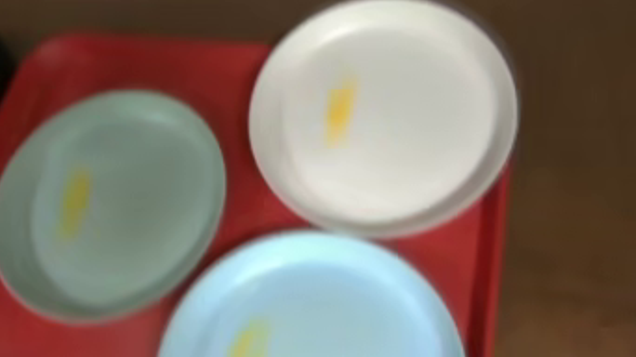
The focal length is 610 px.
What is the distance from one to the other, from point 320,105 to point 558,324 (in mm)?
220

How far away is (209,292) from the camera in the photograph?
39.4cm

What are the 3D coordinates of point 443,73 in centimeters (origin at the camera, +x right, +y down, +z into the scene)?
(9.2, -7.8, 45.5)

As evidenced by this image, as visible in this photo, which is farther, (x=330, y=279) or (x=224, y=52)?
(x=224, y=52)

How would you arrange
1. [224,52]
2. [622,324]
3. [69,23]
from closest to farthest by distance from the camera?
[622,324]
[224,52]
[69,23]

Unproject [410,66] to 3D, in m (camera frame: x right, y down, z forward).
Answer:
(0.068, -0.084, 0.461)

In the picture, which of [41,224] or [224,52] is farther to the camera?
[224,52]

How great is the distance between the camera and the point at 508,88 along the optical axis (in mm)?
425

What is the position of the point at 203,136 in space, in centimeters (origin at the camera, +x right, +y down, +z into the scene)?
(-8.8, -3.2, 45.9)

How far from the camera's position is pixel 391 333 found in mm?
381

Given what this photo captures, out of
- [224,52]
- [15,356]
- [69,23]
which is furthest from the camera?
[69,23]

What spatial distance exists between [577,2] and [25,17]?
498 mm

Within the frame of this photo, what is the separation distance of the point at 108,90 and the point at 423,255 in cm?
29.9

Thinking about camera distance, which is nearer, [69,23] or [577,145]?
[577,145]

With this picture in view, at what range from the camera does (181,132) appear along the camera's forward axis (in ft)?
1.548

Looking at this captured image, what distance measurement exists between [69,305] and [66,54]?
236 millimetres

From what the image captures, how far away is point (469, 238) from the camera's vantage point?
410 mm

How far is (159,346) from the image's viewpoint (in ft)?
1.314

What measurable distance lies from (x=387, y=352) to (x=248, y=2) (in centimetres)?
32.9

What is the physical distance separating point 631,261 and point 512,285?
7.5 centimetres

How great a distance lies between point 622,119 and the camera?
1.443ft

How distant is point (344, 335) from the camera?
0.384 m

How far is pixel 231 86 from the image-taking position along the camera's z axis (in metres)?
0.494
